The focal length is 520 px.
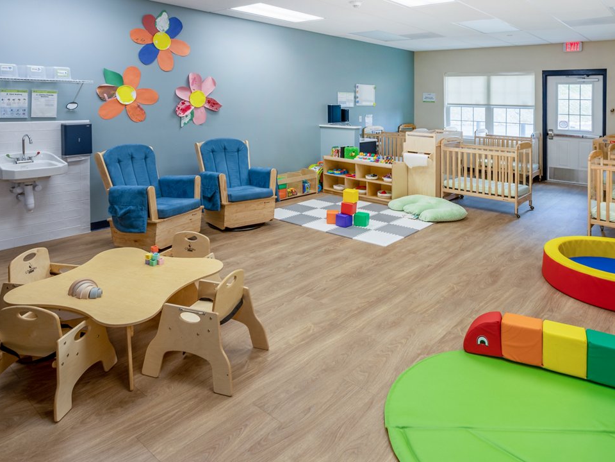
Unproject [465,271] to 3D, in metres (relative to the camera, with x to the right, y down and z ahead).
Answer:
(1.27, 0.33, 4.11)

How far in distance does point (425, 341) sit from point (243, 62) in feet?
15.8

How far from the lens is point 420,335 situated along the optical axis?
302 centimetres

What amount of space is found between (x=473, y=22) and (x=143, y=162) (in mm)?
4357

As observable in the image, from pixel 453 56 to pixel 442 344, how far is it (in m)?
7.70

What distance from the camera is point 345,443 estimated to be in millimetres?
2090

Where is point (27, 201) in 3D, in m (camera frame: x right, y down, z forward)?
(-2.55, -0.27, 4.82)

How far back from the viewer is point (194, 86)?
6.07 metres

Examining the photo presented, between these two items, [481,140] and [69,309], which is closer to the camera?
[69,309]

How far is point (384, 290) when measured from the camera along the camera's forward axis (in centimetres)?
375

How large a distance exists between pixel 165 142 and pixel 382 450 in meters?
4.73

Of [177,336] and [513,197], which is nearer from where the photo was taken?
[177,336]

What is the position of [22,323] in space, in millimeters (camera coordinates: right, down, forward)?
(-1263, 409, 2345)

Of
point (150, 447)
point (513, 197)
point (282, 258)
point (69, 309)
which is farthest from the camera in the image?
point (513, 197)

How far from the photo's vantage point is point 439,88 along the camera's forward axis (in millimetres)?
9622

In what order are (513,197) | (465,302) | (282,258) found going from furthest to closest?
1. (513,197)
2. (282,258)
3. (465,302)

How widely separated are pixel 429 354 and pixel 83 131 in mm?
4005

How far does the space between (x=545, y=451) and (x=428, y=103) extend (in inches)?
339

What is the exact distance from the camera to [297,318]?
10.8 feet

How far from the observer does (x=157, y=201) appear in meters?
5.11

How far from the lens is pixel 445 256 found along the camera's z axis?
4503mm

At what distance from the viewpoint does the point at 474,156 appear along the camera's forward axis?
25.5 feet

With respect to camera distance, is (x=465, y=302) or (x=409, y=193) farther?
(x=409, y=193)
